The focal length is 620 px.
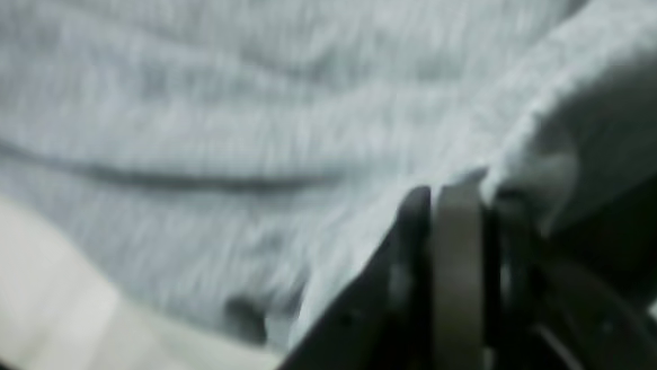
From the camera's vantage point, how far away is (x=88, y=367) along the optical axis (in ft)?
1.00

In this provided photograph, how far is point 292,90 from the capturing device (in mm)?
269

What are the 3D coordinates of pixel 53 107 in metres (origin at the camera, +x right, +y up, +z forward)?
(-0.124, 0.034, 0.331)

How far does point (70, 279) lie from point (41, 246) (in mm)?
27

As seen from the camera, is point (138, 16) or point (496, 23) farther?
point (138, 16)

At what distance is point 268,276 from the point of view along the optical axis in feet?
0.83

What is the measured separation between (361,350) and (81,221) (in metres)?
0.26

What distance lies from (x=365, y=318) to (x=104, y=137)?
25.1 centimetres

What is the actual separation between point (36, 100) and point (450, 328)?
29.7cm

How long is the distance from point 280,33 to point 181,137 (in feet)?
0.20

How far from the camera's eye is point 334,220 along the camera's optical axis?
0.812 feet

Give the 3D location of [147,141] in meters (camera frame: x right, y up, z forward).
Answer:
(-0.076, 0.017, 0.297)

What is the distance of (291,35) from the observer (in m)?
0.27

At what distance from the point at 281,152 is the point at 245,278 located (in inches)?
2.05

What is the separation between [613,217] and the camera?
0.555 feet

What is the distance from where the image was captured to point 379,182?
239 millimetres

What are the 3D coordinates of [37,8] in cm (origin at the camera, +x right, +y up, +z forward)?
(-13.5, 8.3, 34.7)

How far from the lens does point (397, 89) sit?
24.6cm

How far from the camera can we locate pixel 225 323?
0.27m
